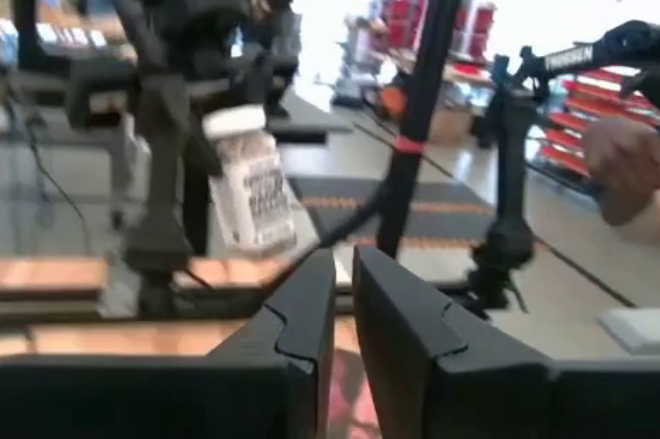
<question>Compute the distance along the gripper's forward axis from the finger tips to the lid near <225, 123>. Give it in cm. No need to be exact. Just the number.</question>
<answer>22</answer>
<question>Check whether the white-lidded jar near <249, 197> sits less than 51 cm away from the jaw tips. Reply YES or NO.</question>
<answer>YES</answer>
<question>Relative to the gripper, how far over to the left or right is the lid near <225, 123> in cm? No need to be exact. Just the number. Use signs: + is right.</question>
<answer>-6</answer>
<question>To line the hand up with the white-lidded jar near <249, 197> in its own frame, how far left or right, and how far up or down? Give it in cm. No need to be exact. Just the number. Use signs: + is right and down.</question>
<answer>[-5, 6]</answer>
